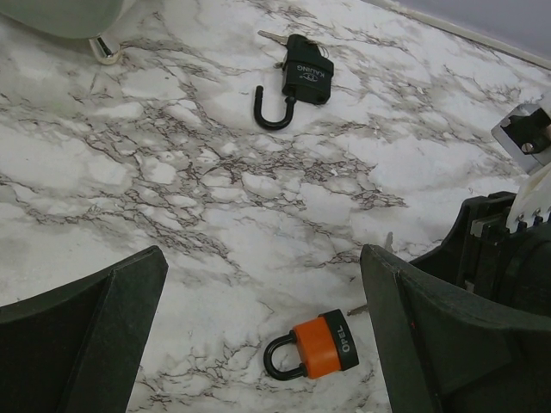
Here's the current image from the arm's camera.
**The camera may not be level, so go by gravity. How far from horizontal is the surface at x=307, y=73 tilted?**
5 degrees

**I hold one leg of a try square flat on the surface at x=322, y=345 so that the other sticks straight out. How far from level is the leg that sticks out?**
79 degrees

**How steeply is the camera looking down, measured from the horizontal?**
61 degrees

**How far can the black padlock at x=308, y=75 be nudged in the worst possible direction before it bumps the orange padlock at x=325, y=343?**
7.2 in

